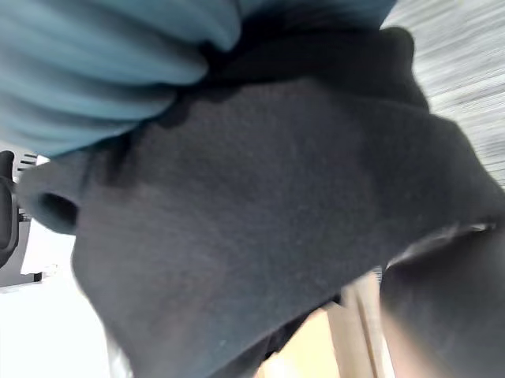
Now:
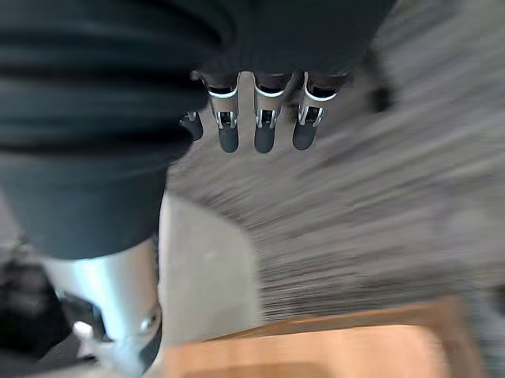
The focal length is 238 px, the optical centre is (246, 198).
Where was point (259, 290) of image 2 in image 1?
hidden
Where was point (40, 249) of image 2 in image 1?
moved
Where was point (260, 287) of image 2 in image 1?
hidden
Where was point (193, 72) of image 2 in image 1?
on the gripper
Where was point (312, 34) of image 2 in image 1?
on the gripper
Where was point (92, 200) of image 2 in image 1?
moved
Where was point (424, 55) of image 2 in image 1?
out of view
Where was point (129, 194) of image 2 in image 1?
on the gripper
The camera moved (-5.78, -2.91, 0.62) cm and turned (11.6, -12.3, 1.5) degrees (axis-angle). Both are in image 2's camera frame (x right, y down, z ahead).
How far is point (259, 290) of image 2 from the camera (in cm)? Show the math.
Match in image 1: hidden, so can't triangulate
Estimated depth ~ 101.9 cm
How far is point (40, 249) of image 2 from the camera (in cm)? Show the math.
Match in image 1: it moved, so can't triangulate
Estimated depth ~ 7.8 cm
